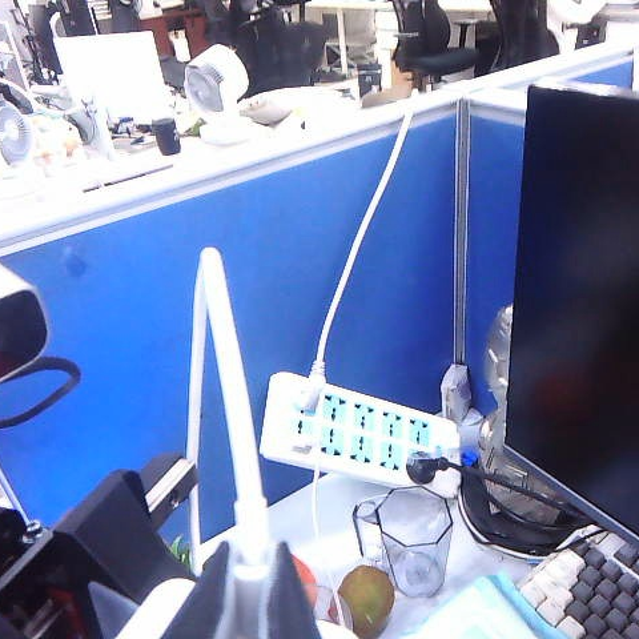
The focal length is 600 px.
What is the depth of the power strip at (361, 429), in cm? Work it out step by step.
Real span ≈ 9.8 cm
Edge pixels: (350, 476), (370, 397)
Apparent span = sqrt((370 - 350)^2 + (476 - 397)^2) = 81 px
Depth = focal length * real span / apparent span = 600 * 9.8 / 81 = 72.6 cm
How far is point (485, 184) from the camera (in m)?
0.709
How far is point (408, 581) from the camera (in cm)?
65.4
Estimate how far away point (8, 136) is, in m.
1.962
